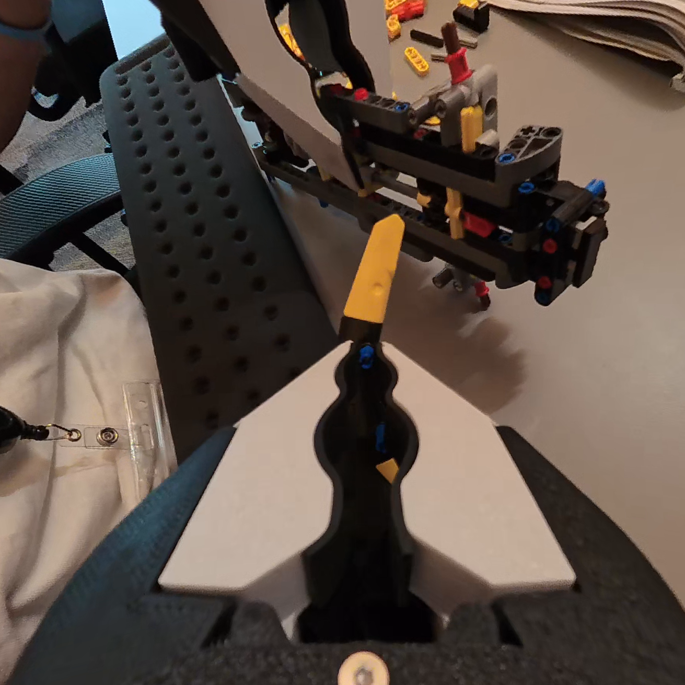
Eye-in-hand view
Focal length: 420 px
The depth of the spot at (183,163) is 32.1 cm.
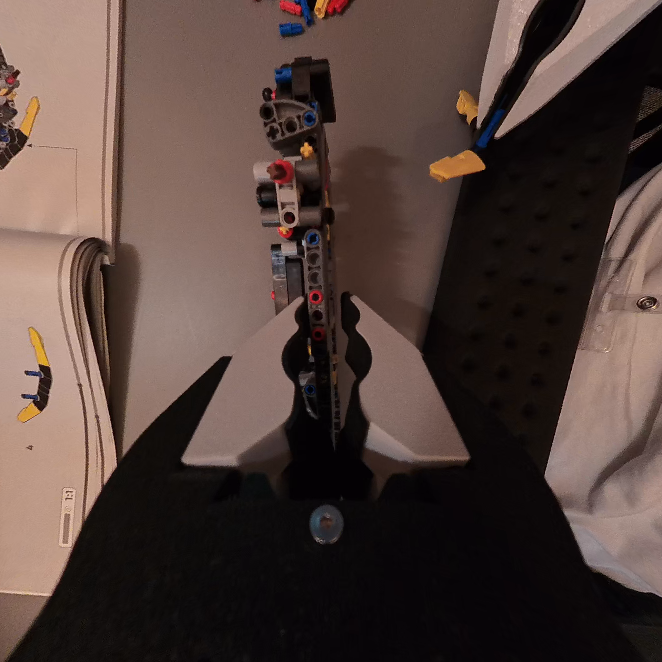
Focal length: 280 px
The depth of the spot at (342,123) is 19.9 cm.
